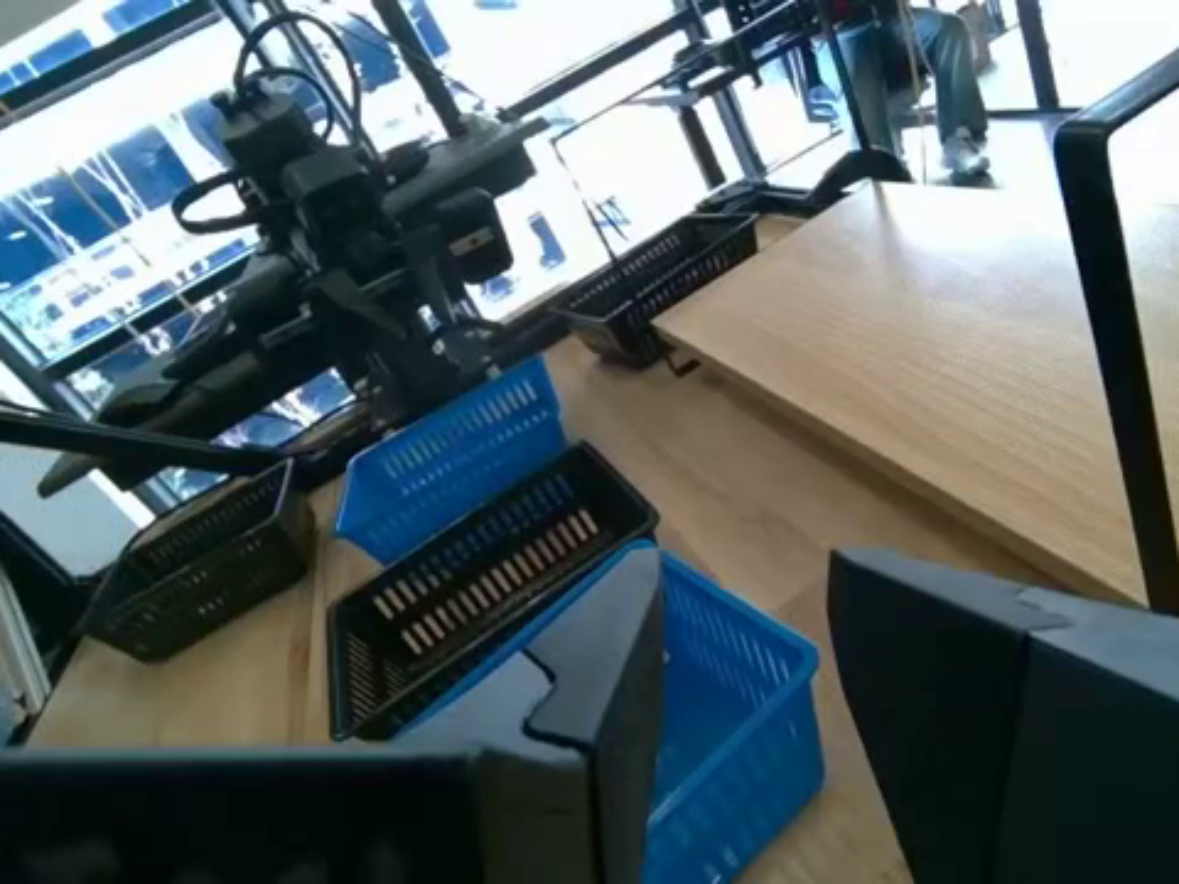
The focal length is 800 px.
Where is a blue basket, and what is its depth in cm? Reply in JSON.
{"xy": [440, 492], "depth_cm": 47.3}
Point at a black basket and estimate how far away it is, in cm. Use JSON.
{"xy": [428, 617], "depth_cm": 42.5}
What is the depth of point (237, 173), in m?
0.56
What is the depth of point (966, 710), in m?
0.07
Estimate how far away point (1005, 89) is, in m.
3.45
